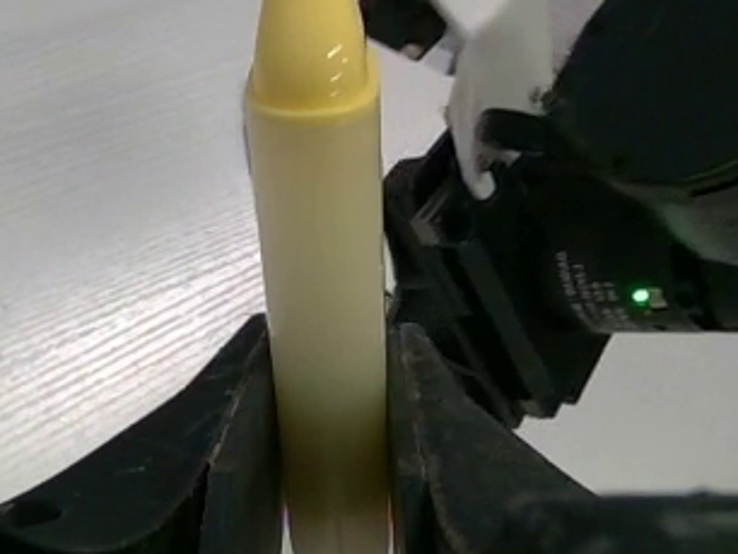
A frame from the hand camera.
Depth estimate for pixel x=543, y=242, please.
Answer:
28.0 centimetres.
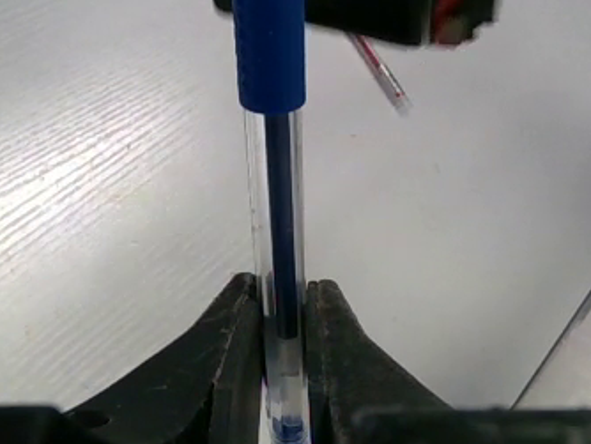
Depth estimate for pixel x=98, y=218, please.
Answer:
36.5 centimetres.
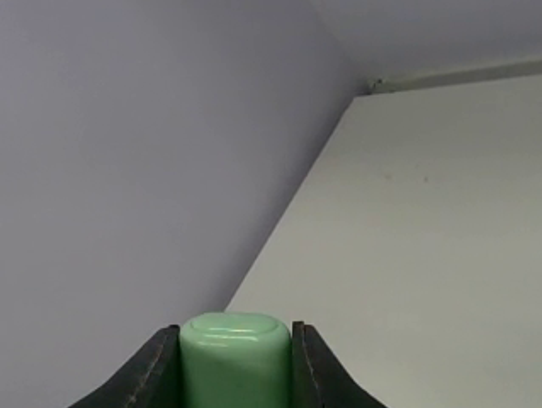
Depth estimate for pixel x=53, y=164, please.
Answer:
64.8 centimetres.
